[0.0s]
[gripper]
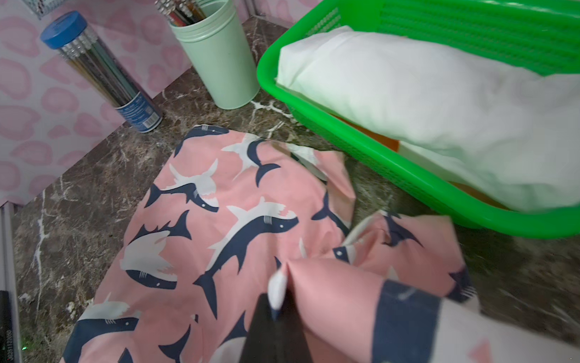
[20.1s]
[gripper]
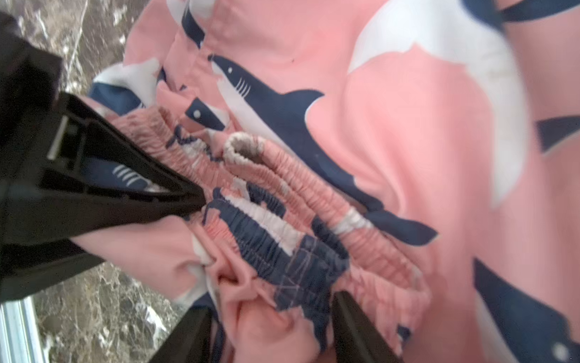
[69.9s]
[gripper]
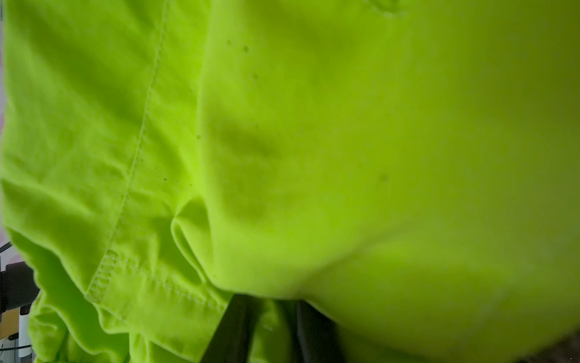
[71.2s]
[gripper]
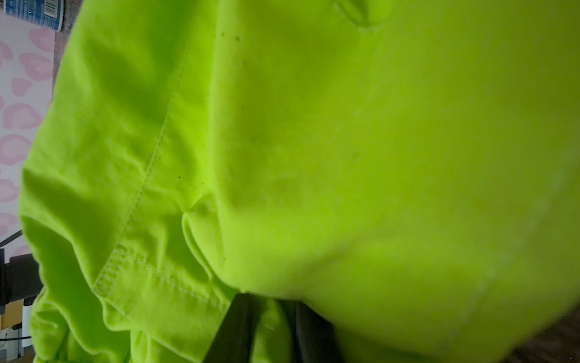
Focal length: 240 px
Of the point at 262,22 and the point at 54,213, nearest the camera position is the point at 262,22.
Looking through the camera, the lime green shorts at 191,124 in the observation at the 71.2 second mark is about 94 mm away.
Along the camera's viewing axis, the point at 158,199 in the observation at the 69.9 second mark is 91 mm out.
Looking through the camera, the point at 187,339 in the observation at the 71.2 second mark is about 100 mm away.
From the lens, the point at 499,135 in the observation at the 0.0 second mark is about 191 mm away.
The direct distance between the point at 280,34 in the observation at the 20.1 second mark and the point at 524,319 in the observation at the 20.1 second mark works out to 160 mm.
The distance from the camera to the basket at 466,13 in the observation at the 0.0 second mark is 328 mm.
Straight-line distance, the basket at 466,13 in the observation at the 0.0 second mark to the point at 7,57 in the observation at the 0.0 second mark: 742 mm.
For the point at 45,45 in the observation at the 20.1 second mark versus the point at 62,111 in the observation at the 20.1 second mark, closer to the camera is the point at 62,111 in the observation at the 20.1 second mark.
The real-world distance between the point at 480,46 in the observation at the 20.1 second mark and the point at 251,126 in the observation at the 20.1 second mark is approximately 107 mm.
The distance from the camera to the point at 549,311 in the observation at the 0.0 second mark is 242 mm.
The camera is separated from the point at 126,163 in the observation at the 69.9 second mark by 86 mm.
